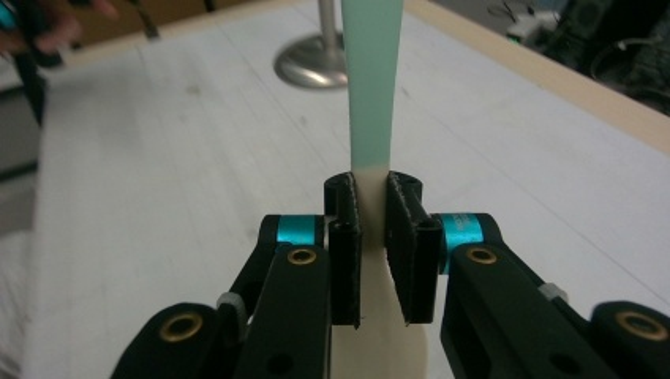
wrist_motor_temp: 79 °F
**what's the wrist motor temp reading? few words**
79 °F

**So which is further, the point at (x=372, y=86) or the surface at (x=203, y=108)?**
the surface at (x=203, y=108)

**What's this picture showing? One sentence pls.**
A black robot-style gripper with teal accents is holding a long teal and cream object over a white work surface, with a round metal base standing behind it.

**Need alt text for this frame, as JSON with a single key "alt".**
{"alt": "Black gripper jaws holding a long two-tone teal and cream object above a white tabletop, with a round metal base behind"}

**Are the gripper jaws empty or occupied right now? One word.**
Occupied

